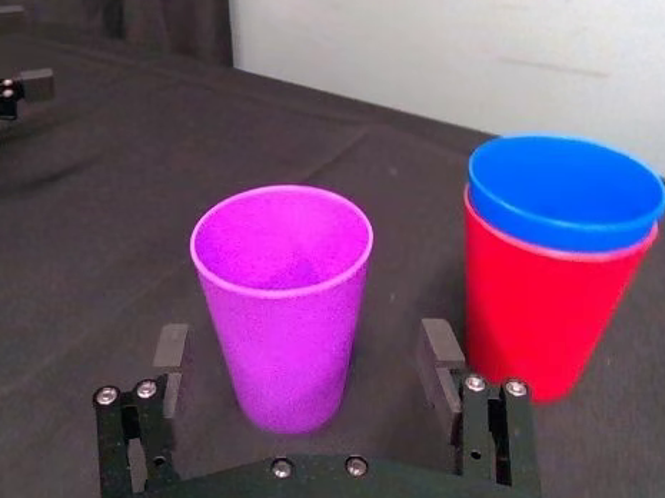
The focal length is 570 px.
**width of the purple cup located at (281, 252)?**
It's about 5.3cm across.

**In this picture, how far from the camera is the purple cup located at (281, 252)?**
The camera is 23.7cm from the purple cup located at (281, 252).

**what is distance of the blue cup located at (559, 193) to the camera**
23.2cm.

**Whats the length of the purple cup located at (281, 252)**
I'd guess 9.3cm.

